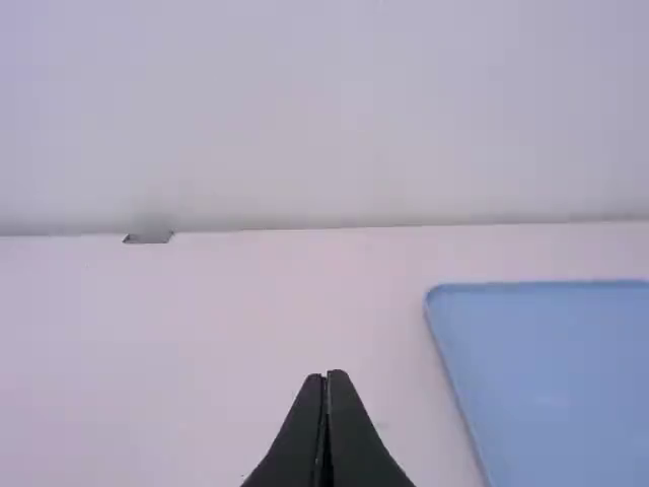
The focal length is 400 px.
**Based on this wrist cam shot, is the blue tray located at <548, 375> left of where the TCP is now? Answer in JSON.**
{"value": false}

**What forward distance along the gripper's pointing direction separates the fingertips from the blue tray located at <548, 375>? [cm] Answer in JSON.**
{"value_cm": 18.9}

